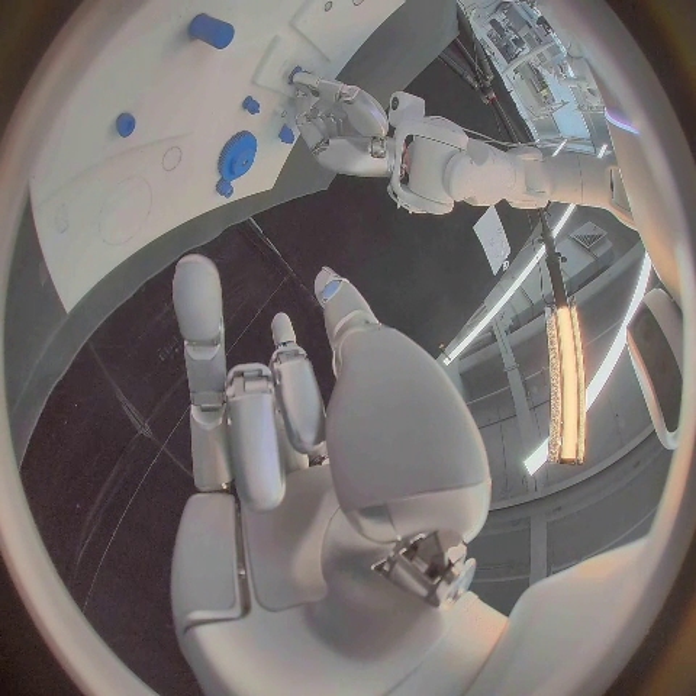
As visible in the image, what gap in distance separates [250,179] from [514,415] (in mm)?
3362

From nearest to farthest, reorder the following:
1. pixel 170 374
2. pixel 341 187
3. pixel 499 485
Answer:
pixel 170 374 → pixel 341 187 → pixel 499 485

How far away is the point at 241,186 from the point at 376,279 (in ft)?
2.815

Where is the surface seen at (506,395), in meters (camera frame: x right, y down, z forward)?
(2.409, 0.565, 2.209)

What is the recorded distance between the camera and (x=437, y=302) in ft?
3.501

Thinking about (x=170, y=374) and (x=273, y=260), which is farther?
(x=273, y=260)

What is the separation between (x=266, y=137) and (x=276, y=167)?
93 mm

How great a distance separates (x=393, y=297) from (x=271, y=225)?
0.741 m

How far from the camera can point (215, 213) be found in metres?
0.258

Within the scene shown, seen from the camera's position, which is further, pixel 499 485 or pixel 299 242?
pixel 499 485

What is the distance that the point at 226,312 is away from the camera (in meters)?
0.724

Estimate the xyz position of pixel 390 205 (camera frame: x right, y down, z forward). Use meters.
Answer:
(0.259, -0.589, 0.900)

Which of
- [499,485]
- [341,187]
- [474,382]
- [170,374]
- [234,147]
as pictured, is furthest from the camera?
[474,382]

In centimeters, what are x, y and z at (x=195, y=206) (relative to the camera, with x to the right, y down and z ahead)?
(-19.8, -15.2, 19.6)

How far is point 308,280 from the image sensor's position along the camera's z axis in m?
1.039

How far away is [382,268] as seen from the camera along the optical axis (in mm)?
1017

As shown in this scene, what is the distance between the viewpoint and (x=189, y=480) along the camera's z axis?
0.484 m

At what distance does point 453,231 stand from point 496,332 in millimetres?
2193

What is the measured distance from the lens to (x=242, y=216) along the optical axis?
1.123 feet

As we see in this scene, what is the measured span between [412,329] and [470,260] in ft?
1.644

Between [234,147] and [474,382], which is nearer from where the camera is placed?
[234,147]

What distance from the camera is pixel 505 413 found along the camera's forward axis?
220.0cm

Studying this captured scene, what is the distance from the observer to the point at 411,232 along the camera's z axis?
3.106 feet
